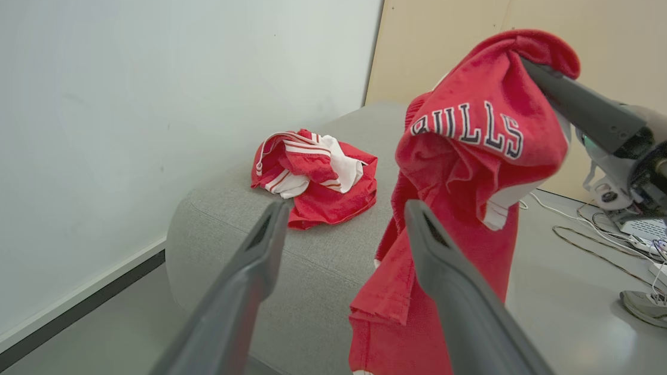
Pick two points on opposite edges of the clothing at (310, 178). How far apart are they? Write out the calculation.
True size ~ 20.1 cm
Edge pixels: (251, 178), (375, 180)
Apparent size = sqrt((375 - 251)**2 + (180 - 178)**2) = 124 px
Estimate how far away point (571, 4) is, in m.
1.051
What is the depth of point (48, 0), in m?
0.391
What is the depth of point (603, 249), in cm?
110.4
